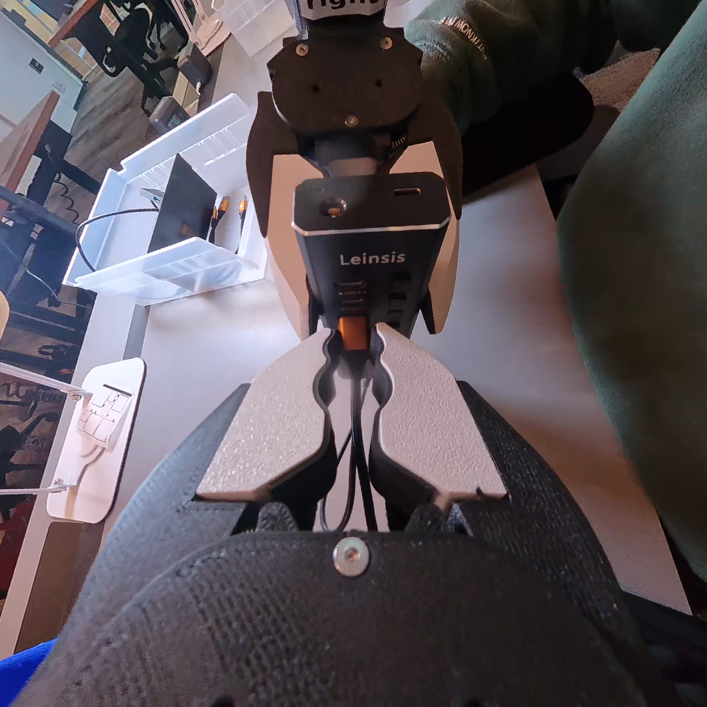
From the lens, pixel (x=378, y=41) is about 14.2 cm away.
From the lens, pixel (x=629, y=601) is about 16.4 cm away.
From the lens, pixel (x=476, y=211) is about 28.8 cm away.
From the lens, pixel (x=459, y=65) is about 21.2 cm away.
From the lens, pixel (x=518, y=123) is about 27.3 cm away.
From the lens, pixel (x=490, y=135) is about 28.1 cm away.
